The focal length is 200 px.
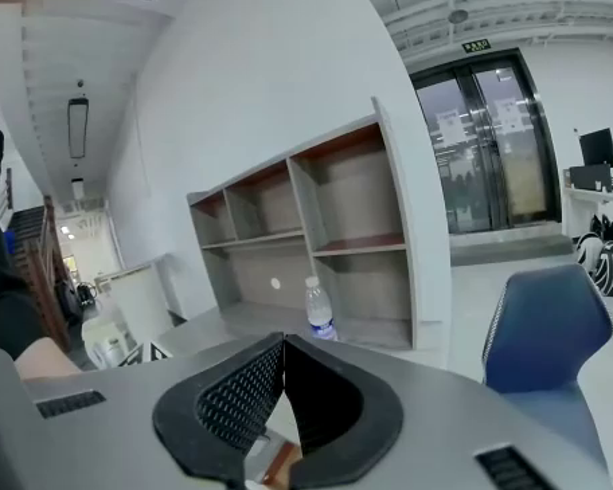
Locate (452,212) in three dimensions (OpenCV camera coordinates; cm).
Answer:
(219.7, -45.3, 272.3)

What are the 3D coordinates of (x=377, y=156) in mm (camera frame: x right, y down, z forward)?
(195, -237, 511)

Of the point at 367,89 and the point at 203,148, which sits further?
the point at 203,148

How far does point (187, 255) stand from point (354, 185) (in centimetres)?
117.0

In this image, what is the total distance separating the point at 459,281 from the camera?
2161mm

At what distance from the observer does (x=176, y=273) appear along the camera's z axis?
1.419 meters

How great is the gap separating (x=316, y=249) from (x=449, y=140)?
3086 millimetres

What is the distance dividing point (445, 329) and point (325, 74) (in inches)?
31.90

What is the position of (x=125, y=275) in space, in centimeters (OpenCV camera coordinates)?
(-102.9, 19.5, 90.4)

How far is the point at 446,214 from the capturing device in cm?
276.4

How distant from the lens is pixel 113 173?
212.2 centimetres

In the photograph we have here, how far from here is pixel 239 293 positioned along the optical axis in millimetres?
1005

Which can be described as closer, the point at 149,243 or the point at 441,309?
the point at 441,309

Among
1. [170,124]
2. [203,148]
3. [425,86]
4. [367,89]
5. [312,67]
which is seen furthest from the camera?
[425,86]

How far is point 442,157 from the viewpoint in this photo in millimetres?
2543

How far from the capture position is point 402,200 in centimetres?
39.8

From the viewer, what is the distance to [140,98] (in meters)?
1.180

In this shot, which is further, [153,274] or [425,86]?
[425,86]

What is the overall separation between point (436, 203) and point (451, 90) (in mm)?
3138

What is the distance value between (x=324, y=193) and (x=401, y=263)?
30.7 cm

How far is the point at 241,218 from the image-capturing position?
722 mm

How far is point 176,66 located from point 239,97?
0.740 metres

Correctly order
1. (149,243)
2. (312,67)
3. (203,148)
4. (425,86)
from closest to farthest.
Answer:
(312,67) → (203,148) → (149,243) → (425,86)
